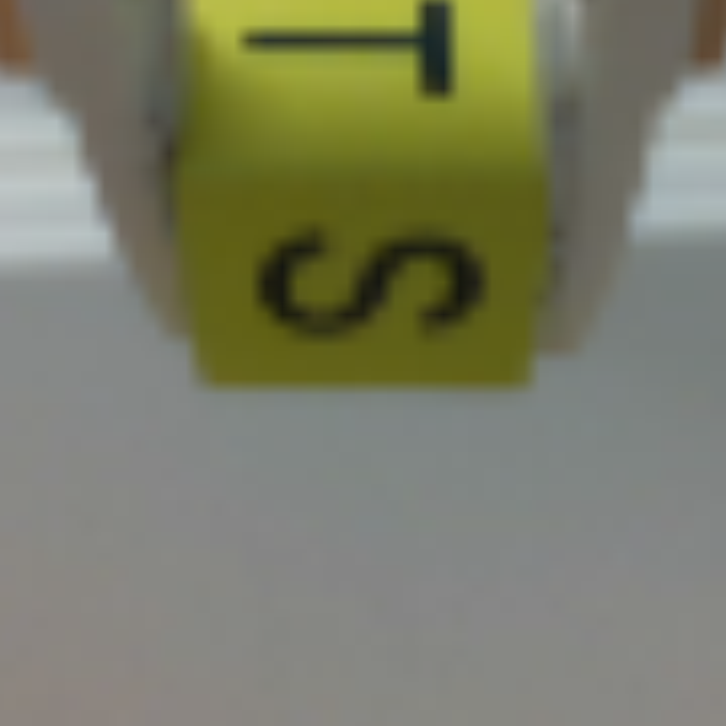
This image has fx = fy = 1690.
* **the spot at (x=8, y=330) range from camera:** 10.4 in
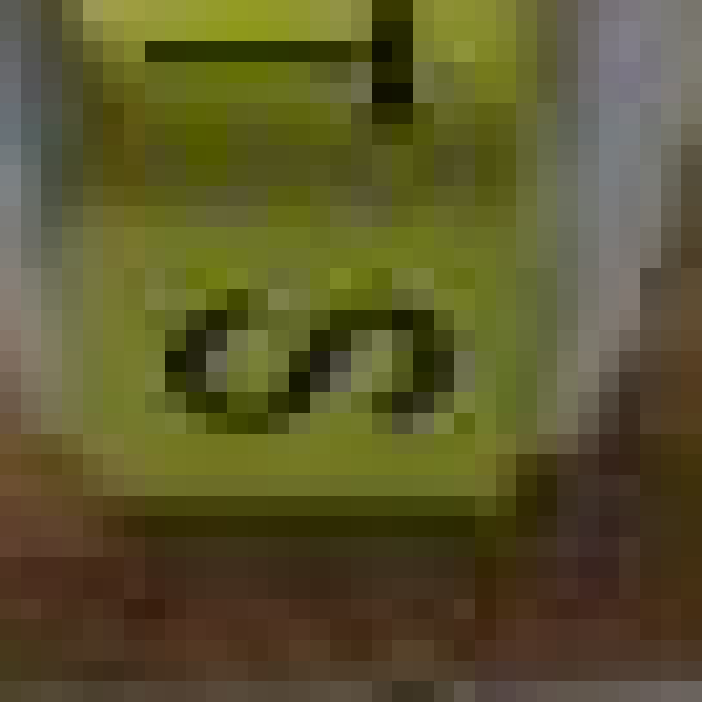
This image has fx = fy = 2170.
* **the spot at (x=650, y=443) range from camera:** 8.0 in
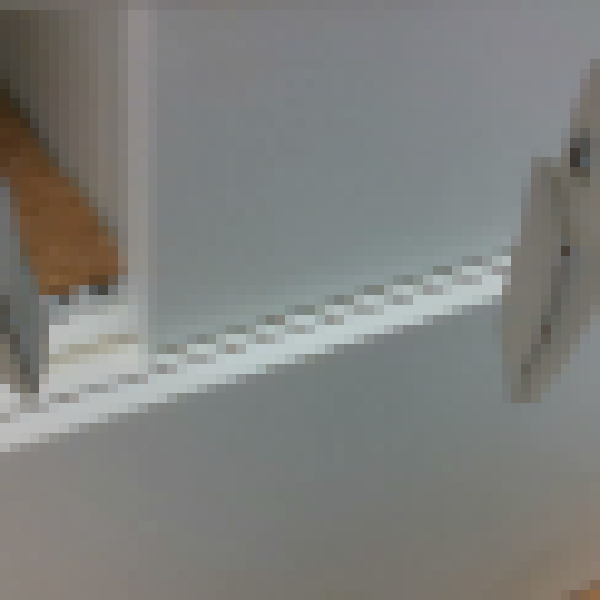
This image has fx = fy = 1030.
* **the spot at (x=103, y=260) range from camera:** 13.4 in
